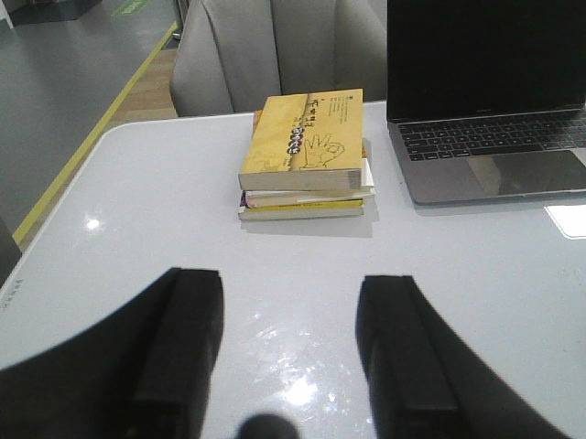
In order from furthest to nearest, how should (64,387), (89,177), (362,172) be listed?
(89,177), (362,172), (64,387)

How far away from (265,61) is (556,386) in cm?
84.3

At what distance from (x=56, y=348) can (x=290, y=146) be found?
0.502m

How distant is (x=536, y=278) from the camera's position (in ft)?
1.466

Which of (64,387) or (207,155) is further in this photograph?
(207,155)

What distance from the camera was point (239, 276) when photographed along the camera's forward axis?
487mm

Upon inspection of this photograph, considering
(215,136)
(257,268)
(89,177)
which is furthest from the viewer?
(215,136)

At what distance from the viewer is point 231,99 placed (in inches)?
40.35

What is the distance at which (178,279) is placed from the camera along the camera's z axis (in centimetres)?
10.5

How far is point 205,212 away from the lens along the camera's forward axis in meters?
0.581

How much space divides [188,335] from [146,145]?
0.696 meters

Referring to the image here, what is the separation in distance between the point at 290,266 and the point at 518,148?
0.361 meters

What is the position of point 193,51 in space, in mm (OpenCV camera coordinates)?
(-209, -308, 941)

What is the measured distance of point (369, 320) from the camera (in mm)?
98

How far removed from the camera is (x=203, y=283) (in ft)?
0.343

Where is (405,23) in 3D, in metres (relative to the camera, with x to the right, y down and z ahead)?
(0.157, -0.248, 0.638)

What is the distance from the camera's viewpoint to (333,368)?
39.0cm

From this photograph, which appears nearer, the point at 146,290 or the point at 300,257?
the point at 146,290

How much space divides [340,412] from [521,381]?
14.9 centimetres

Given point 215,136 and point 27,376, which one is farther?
point 215,136

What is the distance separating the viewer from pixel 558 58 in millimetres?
661

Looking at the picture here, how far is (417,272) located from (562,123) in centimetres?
36.7

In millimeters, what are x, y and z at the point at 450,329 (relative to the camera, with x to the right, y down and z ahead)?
(31, 26, 89)
